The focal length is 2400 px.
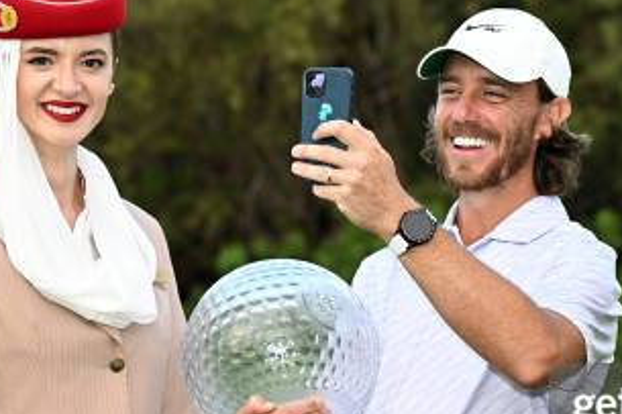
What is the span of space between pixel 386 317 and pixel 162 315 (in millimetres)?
469

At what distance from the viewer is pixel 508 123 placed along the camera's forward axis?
4.94m

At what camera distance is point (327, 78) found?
14.5 ft

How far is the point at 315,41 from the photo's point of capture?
2270cm

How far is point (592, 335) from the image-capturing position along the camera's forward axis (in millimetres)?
4660

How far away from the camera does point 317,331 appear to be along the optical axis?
179 inches

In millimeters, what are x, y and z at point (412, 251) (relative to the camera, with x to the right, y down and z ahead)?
(184, 81, 4351)

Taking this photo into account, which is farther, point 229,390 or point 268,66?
point 268,66

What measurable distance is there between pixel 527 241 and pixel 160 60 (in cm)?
1767

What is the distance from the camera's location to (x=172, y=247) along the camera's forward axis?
75.4ft

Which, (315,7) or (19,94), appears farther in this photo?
(315,7)

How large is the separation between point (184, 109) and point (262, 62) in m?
0.87

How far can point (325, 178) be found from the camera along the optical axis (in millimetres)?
4344

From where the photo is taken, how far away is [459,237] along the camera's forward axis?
5.04 m

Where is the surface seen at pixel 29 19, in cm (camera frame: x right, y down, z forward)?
(-56, -38, 487)

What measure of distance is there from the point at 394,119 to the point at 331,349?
18635 millimetres

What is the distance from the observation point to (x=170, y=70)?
884 inches

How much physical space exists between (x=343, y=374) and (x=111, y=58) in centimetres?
89

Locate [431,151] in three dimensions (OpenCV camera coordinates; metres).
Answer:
(0.26, -0.12, 5.26)

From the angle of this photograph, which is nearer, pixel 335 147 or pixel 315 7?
pixel 335 147

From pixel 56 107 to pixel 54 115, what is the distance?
0.7 inches
